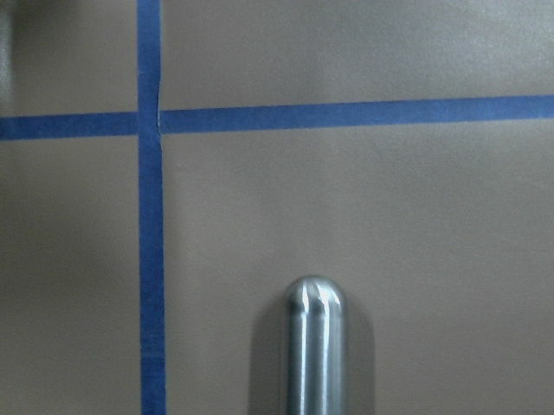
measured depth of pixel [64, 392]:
15.6 cm
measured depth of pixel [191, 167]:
16.2 cm
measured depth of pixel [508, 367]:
15.5 cm
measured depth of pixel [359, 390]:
15.5 cm
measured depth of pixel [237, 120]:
16.3 cm
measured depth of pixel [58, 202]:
16.2 cm
